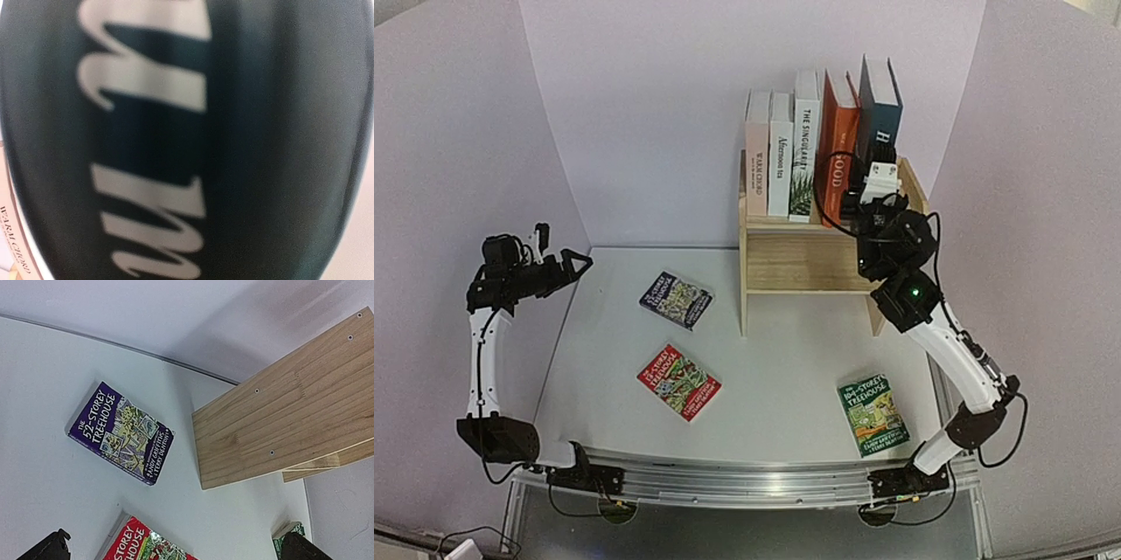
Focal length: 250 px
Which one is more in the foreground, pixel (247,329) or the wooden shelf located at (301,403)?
Pretty sure it's the wooden shelf located at (301,403).
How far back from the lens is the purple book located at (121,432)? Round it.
Depth: 0.48m.
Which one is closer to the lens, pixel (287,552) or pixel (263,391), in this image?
Closer: pixel (287,552)
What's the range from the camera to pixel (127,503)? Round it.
The depth is 0.45m.
